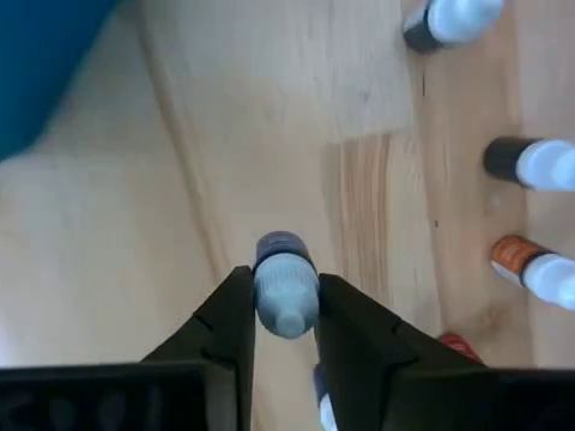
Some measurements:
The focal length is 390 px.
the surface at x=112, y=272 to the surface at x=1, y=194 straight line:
5.9cm
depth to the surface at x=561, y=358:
19.8cm
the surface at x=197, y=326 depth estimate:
6.9cm
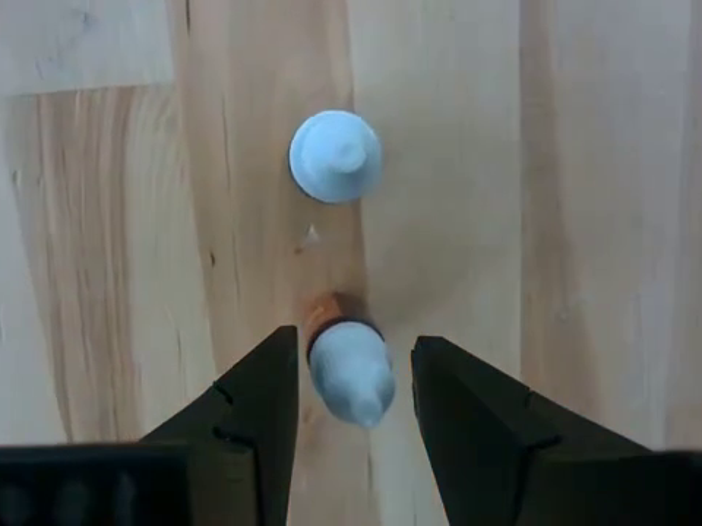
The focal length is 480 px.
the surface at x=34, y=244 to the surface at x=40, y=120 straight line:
3.1cm
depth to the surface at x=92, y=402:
12.3cm
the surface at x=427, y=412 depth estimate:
9.5cm
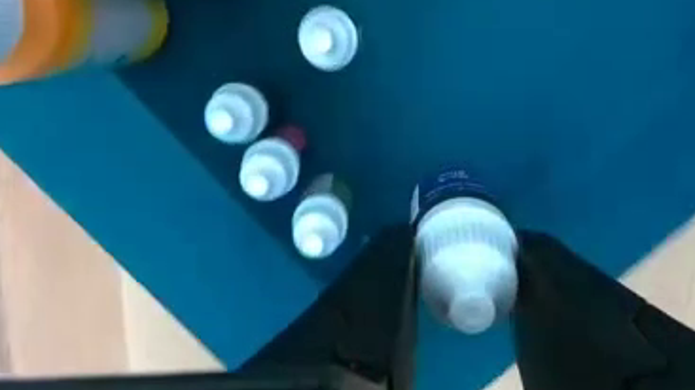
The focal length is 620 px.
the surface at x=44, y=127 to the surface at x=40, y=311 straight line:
10.1cm
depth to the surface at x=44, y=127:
17.7cm
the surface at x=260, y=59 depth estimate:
21.8cm
